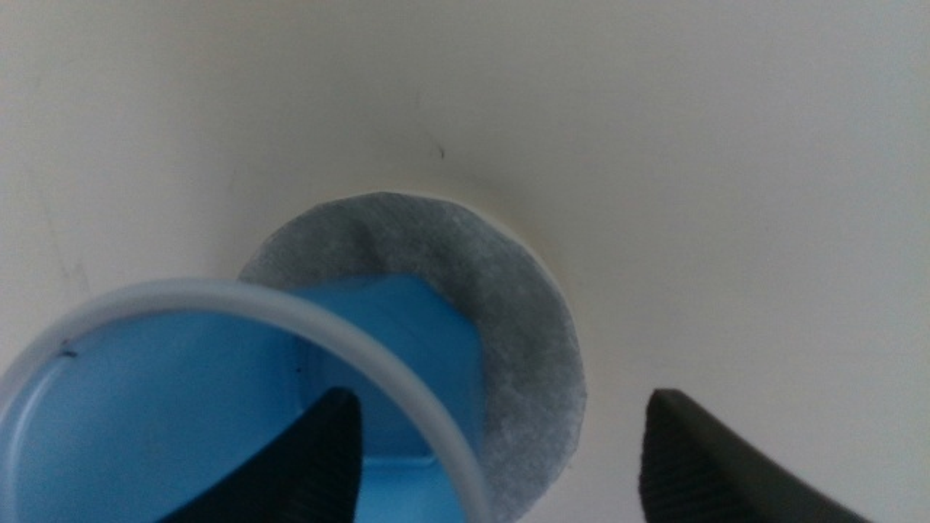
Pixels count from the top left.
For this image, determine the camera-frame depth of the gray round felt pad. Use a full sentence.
The camera sees the gray round felt pad at a depth of 146 millimeters.
